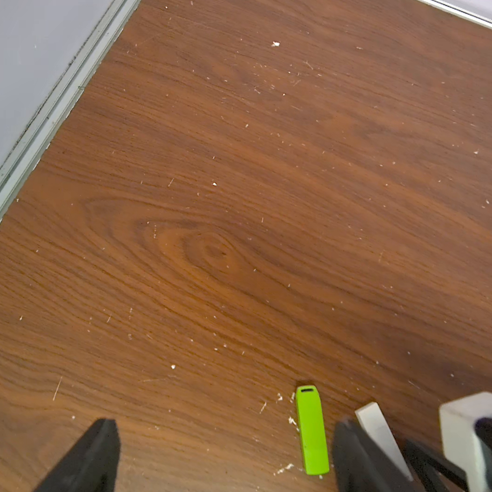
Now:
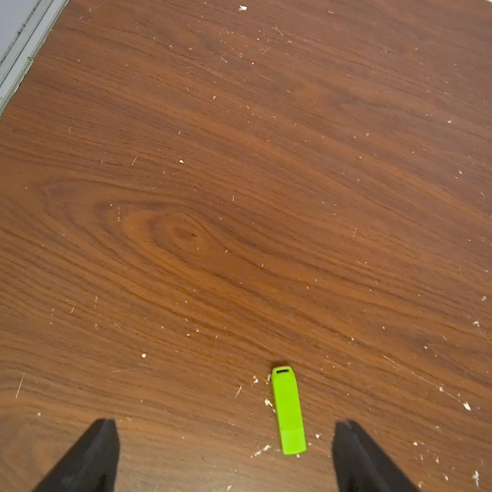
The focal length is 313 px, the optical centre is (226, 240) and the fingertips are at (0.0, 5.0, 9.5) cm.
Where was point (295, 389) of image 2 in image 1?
[319, 409]
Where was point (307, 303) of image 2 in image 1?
[333, 324]
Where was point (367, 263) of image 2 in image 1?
[392, 288]
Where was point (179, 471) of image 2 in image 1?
[203, 483]
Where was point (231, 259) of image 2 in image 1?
[259, 278]
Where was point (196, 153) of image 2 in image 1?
[229, 177]
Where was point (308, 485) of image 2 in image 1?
out of view
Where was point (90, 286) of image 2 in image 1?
[126, 298]
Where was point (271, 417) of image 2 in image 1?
[294, 435]
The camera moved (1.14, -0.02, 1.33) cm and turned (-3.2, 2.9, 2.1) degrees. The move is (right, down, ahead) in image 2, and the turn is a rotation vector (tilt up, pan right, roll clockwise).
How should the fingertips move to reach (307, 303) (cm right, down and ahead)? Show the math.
In image 1: (333, 324)
Lens distortion: small, but non-square pixels can throw off triangulation
Depth by eye ~ 26.3 cm
Right of the camera ~ 6.8 cm
Down from the camera ~ 5.0 cm
Offset = (right, down, depth) - fingertips = (6.8, 5.0, 26.3) - (0.0, 5.0, 9.5) = (6.8, 0.0, 16.8) cm
If I closed now, would that point be between the fingertips? no
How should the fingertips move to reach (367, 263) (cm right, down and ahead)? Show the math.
In image 1: (392, 288)
Lens distortion: small
Corrected for the turn = (392, 288) rotated by (3.2, -2.9, -2.1) degrees = (373, 264)
Disparity in x = 373 - 367 = 6 px, too small to triangulate
Depth by eye ~ 27.7 cm
Right of the camera ~ 12.4 cm
Down from the camera ~ 1.9 cm
Offset = (right, down, depth) - fingertips = (12.4, 1.9, 27.7) - (0.0, 5.0, 9.5) = (12.4, -3.1, 18.2) cm
If I closed now, would that point be between the fingertips? no
